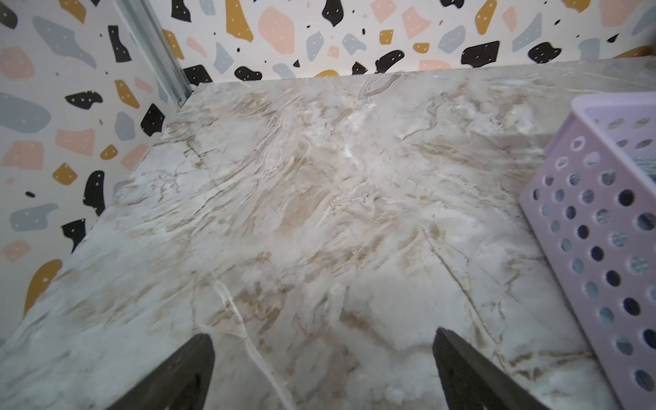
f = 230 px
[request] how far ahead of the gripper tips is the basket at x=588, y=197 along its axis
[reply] 6.8cm
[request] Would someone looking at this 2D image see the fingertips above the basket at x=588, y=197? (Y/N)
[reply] N
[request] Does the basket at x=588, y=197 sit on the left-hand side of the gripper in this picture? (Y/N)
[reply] N
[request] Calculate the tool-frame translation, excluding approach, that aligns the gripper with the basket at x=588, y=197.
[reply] 16.4cm to the right / 3.0cm up
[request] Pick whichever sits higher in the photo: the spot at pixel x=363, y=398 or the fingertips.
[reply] the fingertips
